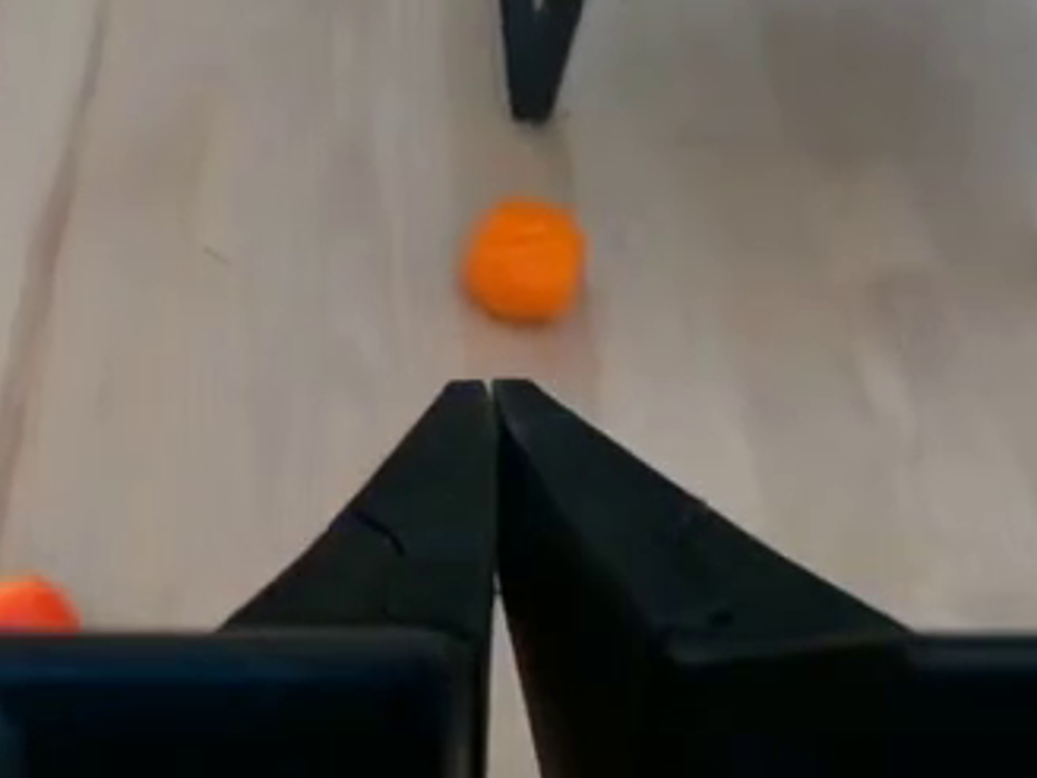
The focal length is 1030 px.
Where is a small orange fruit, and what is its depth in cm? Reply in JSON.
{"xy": [523, 257], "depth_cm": 34.1}
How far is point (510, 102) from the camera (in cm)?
41.1
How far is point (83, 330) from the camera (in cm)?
33.8
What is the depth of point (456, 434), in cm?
8.9
